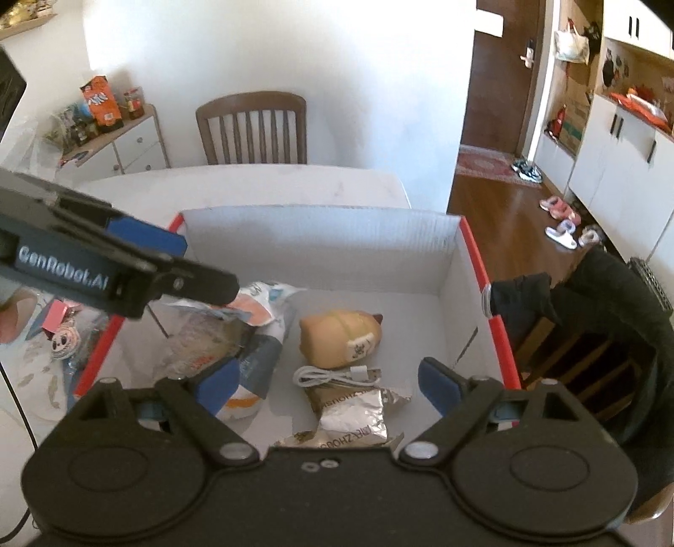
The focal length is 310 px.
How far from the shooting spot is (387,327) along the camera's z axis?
0.316 metres

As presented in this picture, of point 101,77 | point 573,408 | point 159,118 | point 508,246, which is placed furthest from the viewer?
point 508,246

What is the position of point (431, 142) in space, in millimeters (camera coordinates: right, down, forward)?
(400, -574, 1107)

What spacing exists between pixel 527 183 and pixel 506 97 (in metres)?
0.825

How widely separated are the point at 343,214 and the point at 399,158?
1.042 meters

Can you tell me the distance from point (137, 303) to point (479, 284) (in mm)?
217

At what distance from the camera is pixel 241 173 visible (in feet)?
1.863

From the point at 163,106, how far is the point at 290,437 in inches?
56.04

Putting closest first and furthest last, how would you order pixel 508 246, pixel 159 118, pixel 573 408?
1. pixel 573 408
2. pixel 159 118
3. pixel 508 246

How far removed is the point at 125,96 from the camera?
3.038 ft

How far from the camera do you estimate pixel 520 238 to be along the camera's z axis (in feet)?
5.383

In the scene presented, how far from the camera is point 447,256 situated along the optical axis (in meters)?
0.298

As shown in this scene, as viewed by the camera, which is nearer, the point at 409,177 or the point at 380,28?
the point at 380,28

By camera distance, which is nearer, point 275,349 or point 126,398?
point 126,398

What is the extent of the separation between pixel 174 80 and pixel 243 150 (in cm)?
45.9

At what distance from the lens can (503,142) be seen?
2.398 meters

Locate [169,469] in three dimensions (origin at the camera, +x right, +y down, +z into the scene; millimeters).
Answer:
(-29, 33, 44)

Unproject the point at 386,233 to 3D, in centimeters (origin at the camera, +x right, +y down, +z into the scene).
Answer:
(5.2, -5.1, 28.9)

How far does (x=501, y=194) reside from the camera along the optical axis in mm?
1990

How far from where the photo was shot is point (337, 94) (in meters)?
1.014

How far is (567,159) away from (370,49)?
1.896m

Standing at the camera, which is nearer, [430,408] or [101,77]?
[430,408]

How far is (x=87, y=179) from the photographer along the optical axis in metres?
0.784
